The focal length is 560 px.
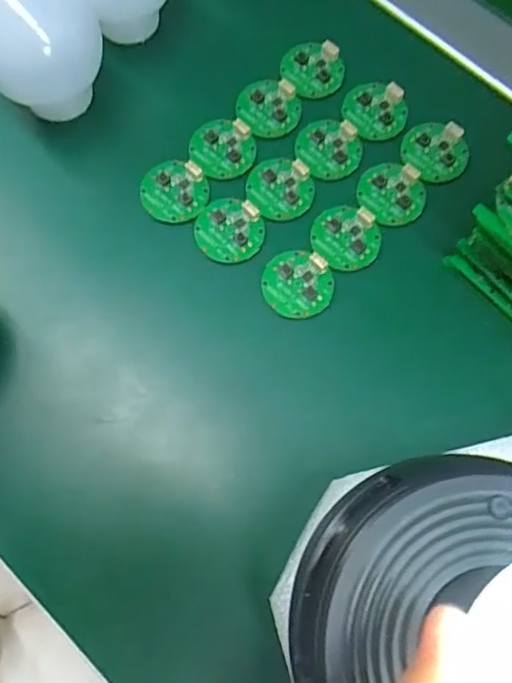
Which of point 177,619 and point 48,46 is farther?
point 177,619

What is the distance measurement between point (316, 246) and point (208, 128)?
0.285ft

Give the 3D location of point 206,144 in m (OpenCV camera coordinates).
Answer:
(-0.026, -0.104, 0.298)

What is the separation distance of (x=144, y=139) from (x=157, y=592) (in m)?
0.262

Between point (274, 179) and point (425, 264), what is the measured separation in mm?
89

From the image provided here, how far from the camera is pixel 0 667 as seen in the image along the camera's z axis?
15.39 inches

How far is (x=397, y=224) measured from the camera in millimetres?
293

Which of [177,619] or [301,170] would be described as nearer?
[301,170]

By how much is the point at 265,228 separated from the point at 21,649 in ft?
1.138

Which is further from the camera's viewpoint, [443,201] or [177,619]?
[177,619]

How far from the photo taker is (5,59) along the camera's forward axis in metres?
0.268

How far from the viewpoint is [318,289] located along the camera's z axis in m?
0.279

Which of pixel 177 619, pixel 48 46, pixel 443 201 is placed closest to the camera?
pixel 48 46

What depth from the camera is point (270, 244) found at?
0.942ft

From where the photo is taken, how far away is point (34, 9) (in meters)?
0.254

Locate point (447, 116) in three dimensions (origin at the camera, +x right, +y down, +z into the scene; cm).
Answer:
(10.4, -12.2, 30.8)

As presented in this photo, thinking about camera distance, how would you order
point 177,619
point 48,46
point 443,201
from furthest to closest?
point 177,619 → point 443,201 → point 48,46

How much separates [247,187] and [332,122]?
0.060 metres

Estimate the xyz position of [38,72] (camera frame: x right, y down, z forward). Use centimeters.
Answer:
(-10.4, -12.9, 27.0)

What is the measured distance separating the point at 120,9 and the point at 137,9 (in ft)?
0.033

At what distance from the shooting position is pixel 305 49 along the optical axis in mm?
315

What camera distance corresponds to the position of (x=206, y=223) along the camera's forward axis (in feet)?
0.945

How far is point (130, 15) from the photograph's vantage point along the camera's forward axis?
30.1 centimetres
